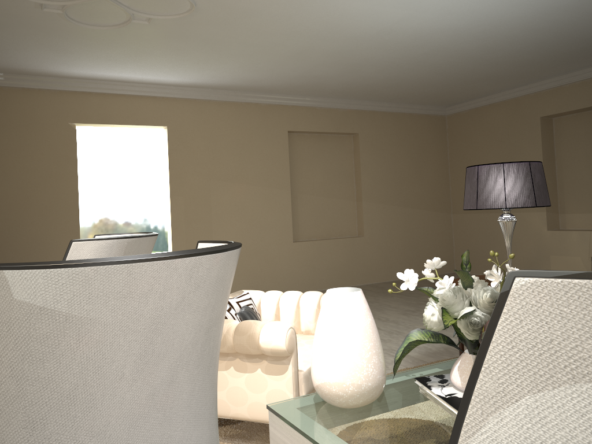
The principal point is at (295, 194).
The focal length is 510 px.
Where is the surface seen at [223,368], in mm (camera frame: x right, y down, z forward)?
(-292, 700, 2060)

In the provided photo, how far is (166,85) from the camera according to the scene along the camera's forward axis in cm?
541

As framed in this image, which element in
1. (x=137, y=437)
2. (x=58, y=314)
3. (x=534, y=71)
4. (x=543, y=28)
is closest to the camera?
(x=58, y=314)

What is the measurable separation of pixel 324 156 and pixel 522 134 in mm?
2433

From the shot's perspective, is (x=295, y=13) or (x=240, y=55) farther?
(x=240, y=55)

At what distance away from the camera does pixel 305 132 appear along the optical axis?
634 centimetres

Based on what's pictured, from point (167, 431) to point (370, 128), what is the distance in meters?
6.28

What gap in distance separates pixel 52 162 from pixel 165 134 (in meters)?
1.16

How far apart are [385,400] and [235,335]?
433 cm

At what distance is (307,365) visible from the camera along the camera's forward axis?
6.88ft

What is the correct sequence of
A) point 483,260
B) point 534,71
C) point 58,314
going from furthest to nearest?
point 483,260 > point 534,71 > point 58,314

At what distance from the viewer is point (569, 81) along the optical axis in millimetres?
5646

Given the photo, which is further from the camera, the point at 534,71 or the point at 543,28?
the point at 534,71

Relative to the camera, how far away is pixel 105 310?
55cm

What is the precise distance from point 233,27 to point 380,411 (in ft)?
14.8

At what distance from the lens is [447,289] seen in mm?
1689

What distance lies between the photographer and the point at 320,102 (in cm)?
632

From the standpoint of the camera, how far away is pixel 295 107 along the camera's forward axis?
618 cm

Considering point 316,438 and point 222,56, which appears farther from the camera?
point 316,438

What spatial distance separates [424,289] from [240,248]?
125 centimetres

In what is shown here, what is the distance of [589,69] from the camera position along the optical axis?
5430 millimetres

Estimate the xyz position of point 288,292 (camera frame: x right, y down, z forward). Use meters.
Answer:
(-0.04, 0.52, 2.72)

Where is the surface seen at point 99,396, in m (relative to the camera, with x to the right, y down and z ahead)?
(-0.22, 0.22, 0.57)
